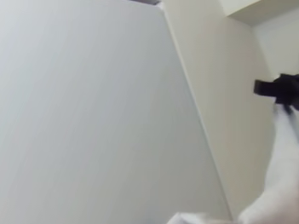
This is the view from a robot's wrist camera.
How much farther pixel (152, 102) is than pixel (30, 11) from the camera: 0.23 m.
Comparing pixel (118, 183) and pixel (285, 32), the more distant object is pixel (285, 32).
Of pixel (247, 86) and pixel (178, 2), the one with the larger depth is pixel (247, 86).
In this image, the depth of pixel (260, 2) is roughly 1.51 m.
